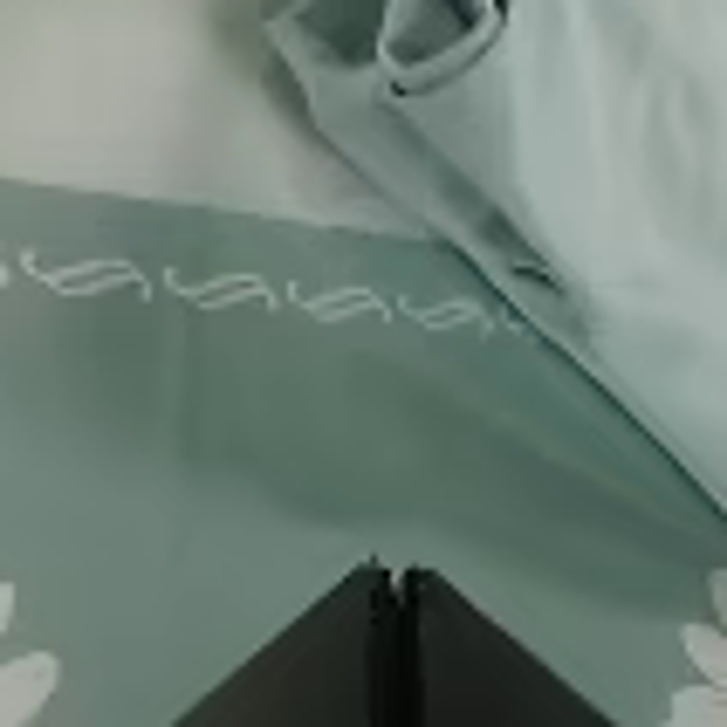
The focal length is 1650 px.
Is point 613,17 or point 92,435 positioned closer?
point 92,435

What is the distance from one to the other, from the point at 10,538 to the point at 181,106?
0.342ft

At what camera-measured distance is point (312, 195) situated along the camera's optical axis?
0.397m

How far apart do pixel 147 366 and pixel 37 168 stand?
0.162 ft

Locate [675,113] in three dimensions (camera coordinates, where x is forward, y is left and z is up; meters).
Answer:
(0.481, -0.091, 0.074)

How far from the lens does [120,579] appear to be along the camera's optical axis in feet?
1.178

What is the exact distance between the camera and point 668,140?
47.9 cm

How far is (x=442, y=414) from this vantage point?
420 mm

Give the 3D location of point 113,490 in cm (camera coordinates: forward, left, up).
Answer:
(35.9, 5.4, -2.8)

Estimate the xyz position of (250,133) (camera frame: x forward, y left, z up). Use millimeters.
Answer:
(386, 26, 54)

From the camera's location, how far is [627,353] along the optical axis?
464mm

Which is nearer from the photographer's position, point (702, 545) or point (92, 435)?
point (92, 435)

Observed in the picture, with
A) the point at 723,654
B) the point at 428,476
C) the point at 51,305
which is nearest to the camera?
the point at 51,305

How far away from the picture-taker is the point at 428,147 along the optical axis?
0.421 m

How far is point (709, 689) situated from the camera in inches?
19.01

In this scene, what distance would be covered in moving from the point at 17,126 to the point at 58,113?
10 mm

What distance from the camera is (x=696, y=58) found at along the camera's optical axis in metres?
0.487

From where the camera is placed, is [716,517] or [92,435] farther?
[716,517]

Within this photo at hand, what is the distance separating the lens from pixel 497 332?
433 millimetres

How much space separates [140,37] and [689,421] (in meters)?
0.204

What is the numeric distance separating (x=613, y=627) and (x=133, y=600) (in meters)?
0.156

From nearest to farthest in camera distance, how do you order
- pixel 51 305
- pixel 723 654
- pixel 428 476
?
pixel 51 305
pixel 428 476
pixel 723 654
